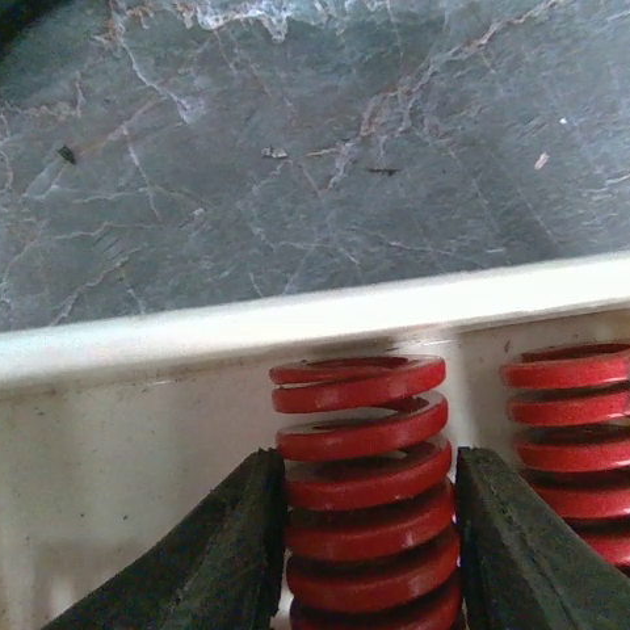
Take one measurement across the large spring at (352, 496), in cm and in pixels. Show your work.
Actual size ~ 2.6 cm
Edge pixels: (289, 502), (452, 489)
Apparent size = sqrt((452 - 289)**2 + (502 - 489)**2) = 164 px
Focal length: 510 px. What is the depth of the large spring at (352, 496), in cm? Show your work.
Depth = focal length * actual size / apparent size = 510 * 2.6 / 164 = 8.1 cm
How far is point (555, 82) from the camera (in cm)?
11.1
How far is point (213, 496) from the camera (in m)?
0.074
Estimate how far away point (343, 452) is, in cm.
7.8
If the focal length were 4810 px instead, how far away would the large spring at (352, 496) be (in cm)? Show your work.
Depth = focal length * actual size / apparent size = 4810 * 2.6 / 164 = 76.3 cm
